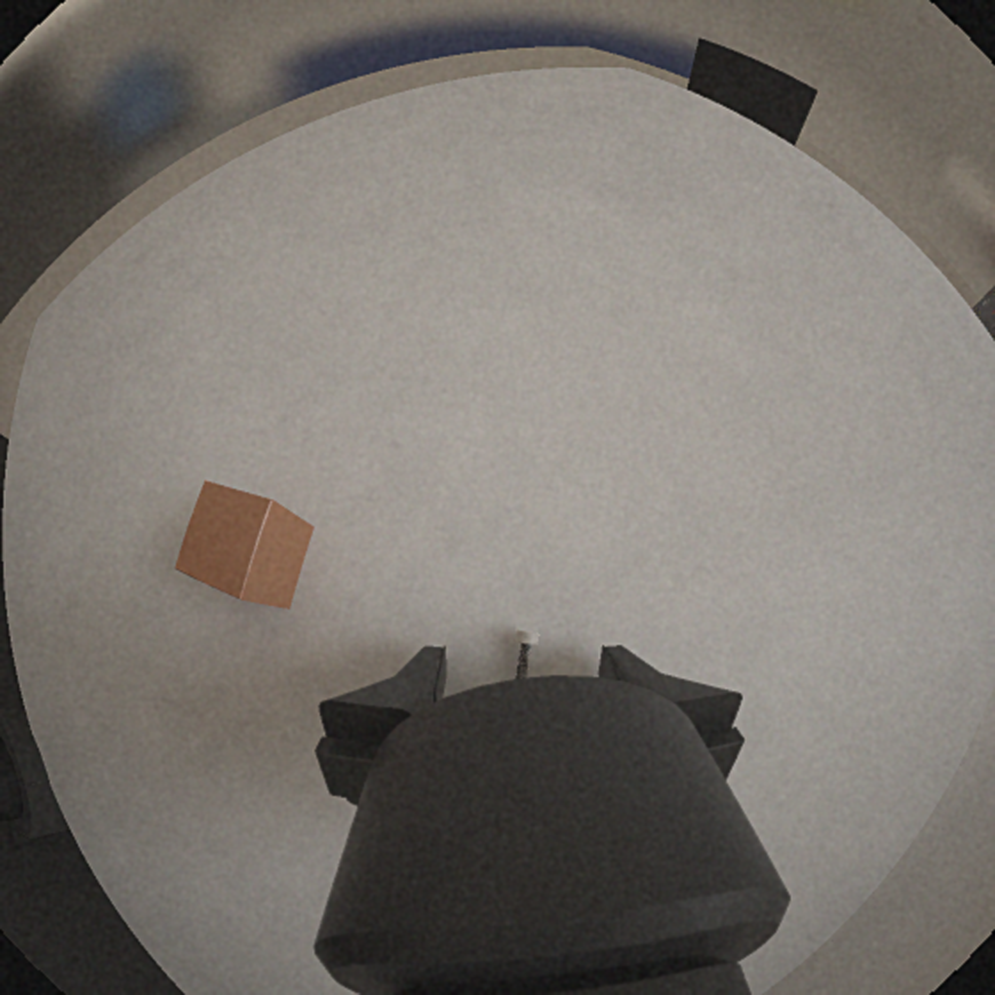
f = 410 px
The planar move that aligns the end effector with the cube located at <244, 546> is 0.087m to the left and 0.039m up.
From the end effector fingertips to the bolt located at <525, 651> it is 0.004m.
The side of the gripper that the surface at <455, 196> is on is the left.
